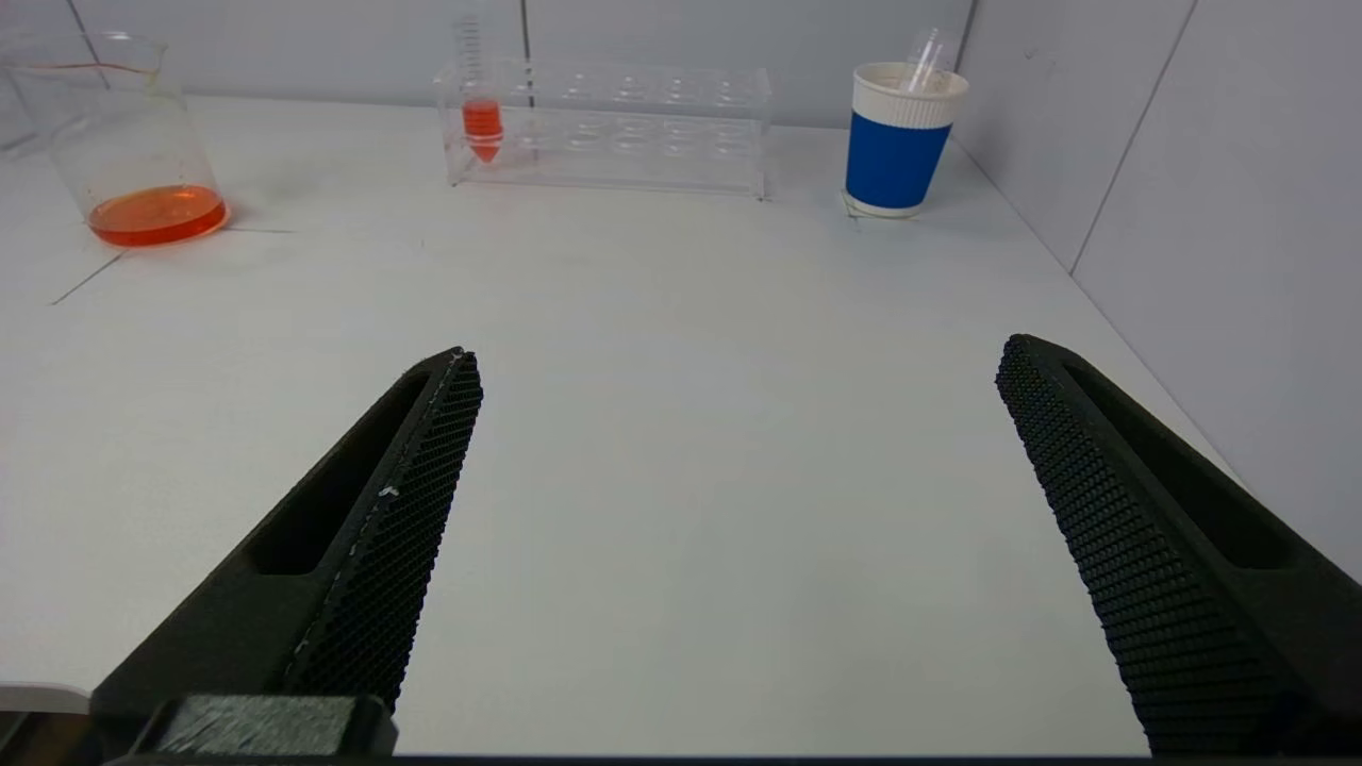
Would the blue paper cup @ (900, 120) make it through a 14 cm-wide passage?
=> Yes
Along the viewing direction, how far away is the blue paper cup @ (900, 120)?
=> 45.4 cm
